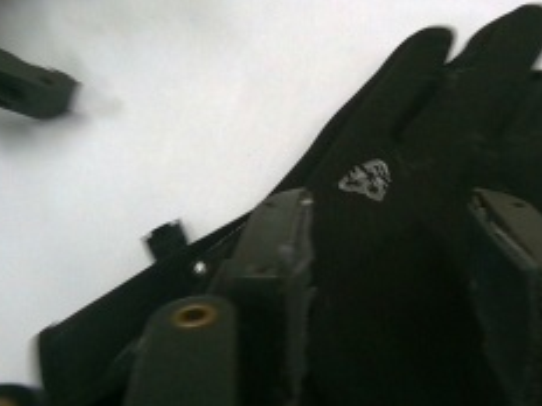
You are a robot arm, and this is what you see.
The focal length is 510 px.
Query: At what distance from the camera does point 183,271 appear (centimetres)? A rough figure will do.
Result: 17
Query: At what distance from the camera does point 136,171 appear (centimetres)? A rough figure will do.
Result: 21
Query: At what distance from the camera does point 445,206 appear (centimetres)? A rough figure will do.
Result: 16
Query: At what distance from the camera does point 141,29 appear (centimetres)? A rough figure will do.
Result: 24
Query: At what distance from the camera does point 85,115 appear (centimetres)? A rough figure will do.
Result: 23
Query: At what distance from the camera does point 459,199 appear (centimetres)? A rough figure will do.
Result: 16
